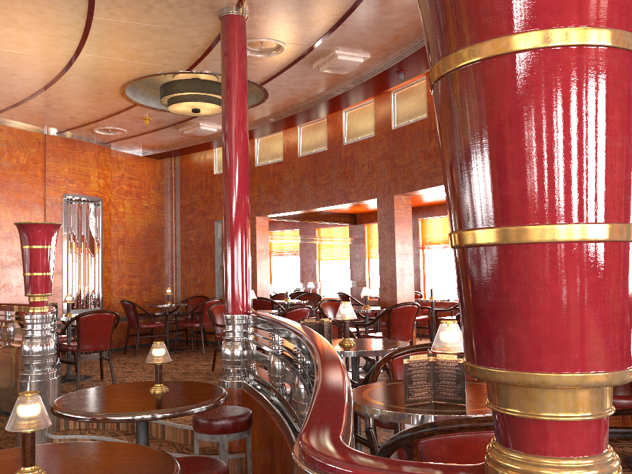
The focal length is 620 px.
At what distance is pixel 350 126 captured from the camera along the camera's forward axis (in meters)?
8.23

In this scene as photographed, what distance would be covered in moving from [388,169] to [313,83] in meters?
1.46

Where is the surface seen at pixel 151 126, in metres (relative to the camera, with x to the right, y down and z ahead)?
(-2.26, -1.52, 8.46)

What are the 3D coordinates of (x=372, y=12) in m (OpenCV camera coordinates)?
(0.45, -1.79, 4.92)

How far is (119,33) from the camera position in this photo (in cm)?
520

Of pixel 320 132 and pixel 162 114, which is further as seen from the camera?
pixel 320 132

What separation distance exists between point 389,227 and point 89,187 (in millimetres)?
4554

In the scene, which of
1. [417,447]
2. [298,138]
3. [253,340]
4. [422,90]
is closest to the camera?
[417,447]

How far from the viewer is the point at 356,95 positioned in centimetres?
708

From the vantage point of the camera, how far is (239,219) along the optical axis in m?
4.66

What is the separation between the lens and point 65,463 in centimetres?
196

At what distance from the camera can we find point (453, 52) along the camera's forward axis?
80 centimetres

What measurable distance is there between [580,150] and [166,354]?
2757mm

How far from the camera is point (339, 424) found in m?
1.14

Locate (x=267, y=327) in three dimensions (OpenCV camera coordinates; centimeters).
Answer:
(-31, 58, 398)

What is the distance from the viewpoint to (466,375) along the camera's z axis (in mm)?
2712

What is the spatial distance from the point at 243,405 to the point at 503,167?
4.01 m

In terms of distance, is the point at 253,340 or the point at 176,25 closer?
the point at 253,340

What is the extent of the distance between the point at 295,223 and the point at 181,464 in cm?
808

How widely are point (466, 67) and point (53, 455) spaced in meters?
1.90

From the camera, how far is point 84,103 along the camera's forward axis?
7.26 m

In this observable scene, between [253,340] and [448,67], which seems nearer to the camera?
[448,67]

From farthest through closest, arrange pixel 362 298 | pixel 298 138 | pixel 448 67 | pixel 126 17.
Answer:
pixel 362 298 → pixel 298 138 → pixel 126 17 → pixel 448 67
